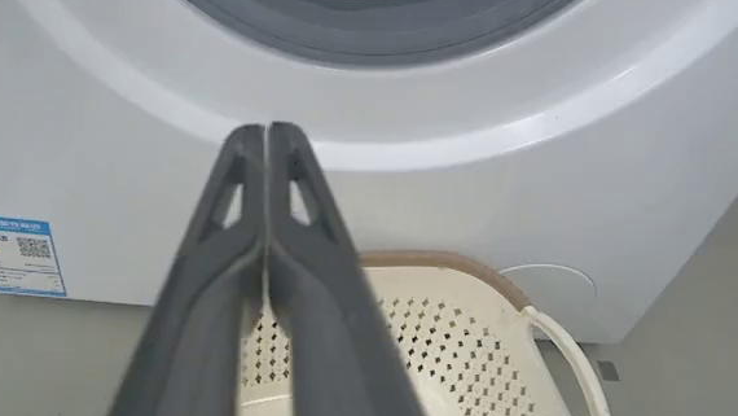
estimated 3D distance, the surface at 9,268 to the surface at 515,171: 43.6 centimetres
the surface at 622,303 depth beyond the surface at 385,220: 9.9 centimetres
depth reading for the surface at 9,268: 53.7 centimetres
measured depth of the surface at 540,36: 41.2 centimetres
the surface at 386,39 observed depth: 40.6 centimetres
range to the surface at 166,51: 40.1 centimetres
